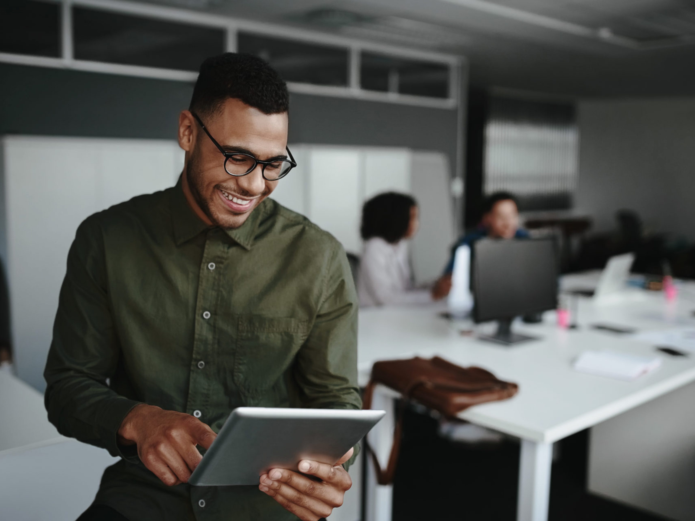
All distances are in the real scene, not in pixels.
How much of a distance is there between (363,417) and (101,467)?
3.43 feet

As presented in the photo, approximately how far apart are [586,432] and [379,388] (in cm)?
203

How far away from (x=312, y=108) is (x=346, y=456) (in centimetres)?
530

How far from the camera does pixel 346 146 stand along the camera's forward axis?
262 inches

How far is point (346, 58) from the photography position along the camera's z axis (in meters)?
6.55

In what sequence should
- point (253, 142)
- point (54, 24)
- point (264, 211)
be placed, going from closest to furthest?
point (253, 142)
point (264, 211)
point (54, 24)

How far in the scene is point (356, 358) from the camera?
161 centimetres

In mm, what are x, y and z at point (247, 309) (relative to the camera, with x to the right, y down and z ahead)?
(-228, 111, 1528)

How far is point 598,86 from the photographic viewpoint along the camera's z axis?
978cm

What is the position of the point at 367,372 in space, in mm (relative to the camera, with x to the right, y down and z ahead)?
(77, 430, 2581)

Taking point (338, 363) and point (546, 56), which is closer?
point (338, 363)

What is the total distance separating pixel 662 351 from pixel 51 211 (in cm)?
309

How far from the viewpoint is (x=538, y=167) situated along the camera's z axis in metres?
11.3

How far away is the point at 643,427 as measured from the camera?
3165 mm

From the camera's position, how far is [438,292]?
380 cm

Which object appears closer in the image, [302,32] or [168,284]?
[168,284]

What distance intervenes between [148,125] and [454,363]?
362cm

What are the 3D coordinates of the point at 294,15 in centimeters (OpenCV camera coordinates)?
(-42, -195, 534)

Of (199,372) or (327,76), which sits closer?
(199,372)

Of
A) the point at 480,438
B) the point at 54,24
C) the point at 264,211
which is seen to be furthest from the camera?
the point at 54,24

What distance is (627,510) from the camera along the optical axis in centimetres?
319

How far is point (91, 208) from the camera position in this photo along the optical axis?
174 centimetres

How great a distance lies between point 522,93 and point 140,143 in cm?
773
